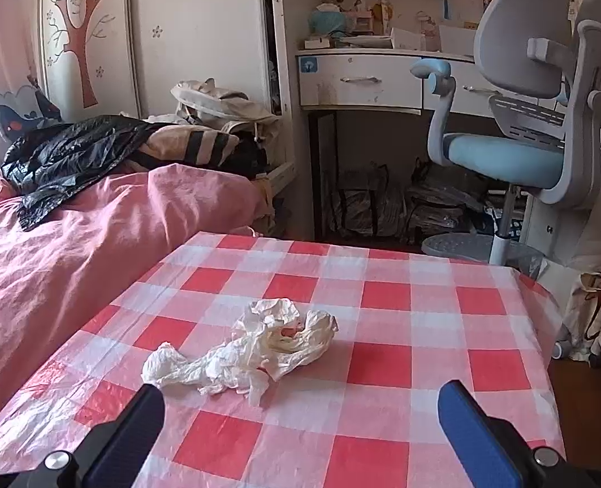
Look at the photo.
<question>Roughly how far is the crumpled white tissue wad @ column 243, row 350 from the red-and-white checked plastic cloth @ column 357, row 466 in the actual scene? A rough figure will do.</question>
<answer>13 cm</answer>
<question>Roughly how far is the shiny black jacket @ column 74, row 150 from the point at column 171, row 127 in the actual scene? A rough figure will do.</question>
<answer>31 cm</answer>
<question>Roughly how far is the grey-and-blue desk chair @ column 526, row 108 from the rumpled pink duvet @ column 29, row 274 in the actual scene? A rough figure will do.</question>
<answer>91 cm</answer>
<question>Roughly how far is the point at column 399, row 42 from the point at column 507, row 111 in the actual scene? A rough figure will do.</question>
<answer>58 cm</answer>
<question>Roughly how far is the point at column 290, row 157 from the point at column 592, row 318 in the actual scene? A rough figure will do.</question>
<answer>106 cm</answer>
